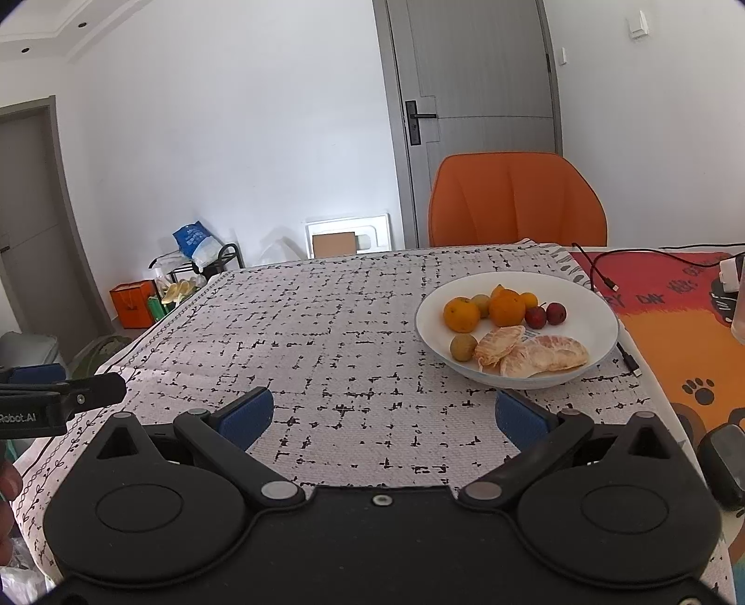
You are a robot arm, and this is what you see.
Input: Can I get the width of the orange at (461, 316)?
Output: 3.9 centimeters
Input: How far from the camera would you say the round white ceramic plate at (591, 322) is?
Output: 31.9 centimeters
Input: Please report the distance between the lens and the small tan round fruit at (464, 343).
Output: 31.5 centimeters
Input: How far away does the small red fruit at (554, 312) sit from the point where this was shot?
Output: 34.5 centimeters
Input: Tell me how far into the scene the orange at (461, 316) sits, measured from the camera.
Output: 35.2 centimeters
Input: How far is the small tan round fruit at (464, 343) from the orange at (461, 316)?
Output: 4.5 centimeters
